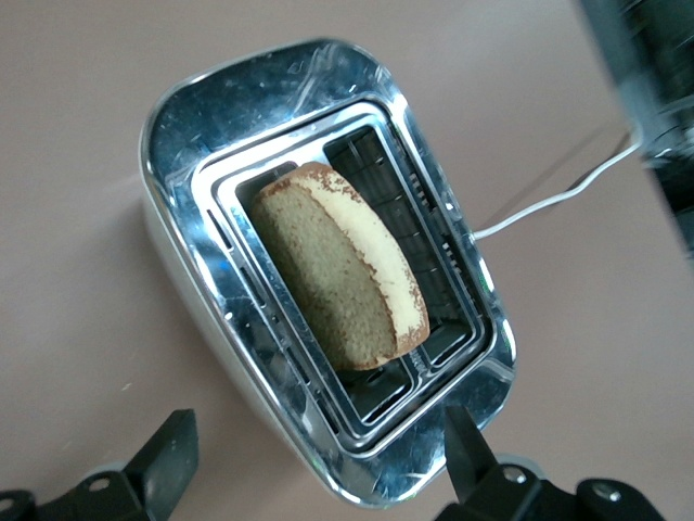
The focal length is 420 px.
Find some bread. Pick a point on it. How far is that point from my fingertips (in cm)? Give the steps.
Where the fingertips would meet: at (321, 415), depth: about 16.4 cm
Bread: at (337, 270), depth: about 19.0 cm
Ahead = object depth - fingertip depth = 19.0 - 16.4 = 2.6 cm
Right of the fingertips: about 0.6 cm
Down from the fingertips: about -5.6 cm
Distance = sqrt(ahead^2 + right^2 + down^2) = sqrt(2.6^2 + 0.6^2 + (-5.6)^2) = 6.2 cm
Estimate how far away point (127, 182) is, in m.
0.337
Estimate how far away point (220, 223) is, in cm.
19.5
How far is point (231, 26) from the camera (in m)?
0.382
